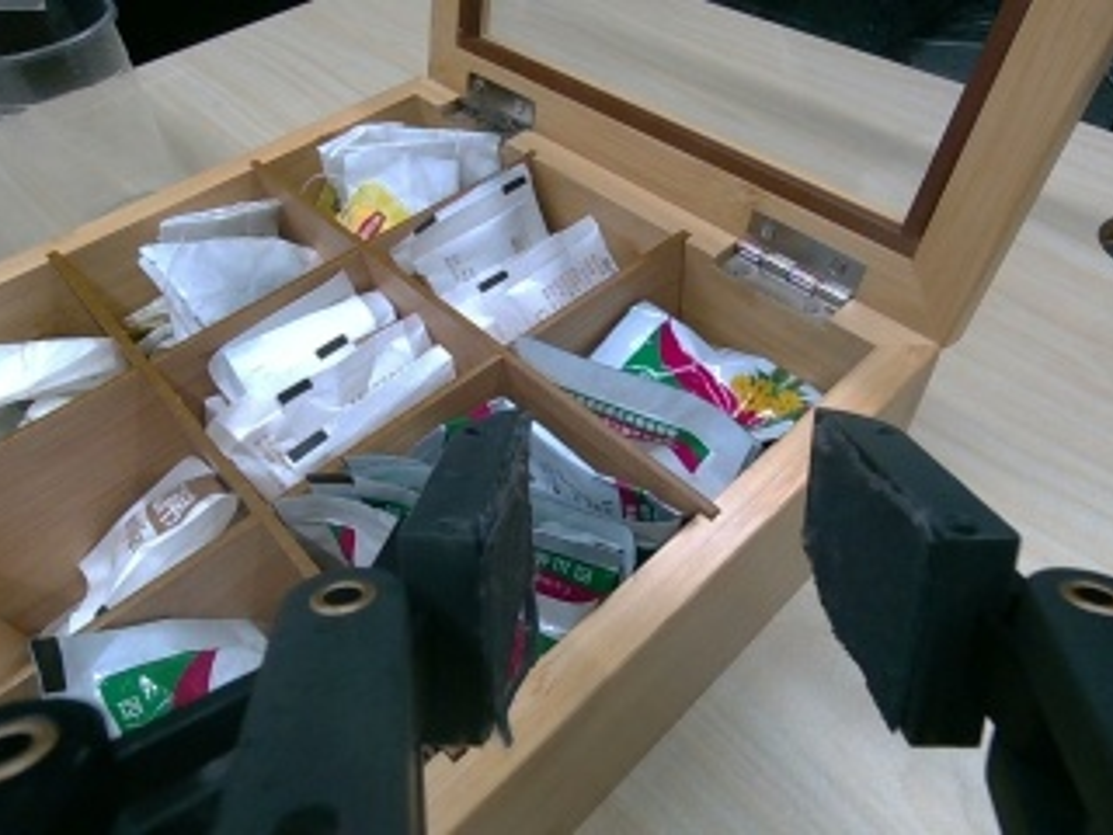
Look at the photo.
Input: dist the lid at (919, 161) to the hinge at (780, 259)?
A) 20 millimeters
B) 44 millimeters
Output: B
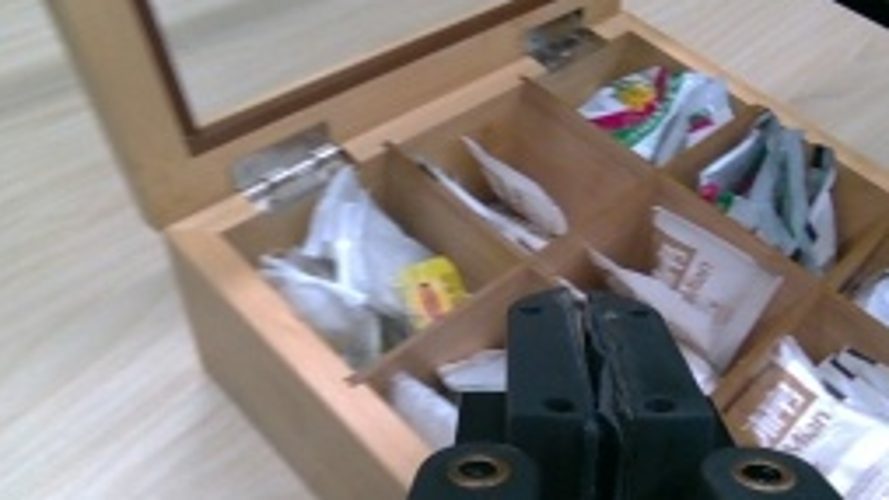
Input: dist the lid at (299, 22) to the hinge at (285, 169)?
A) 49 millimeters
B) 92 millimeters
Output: A
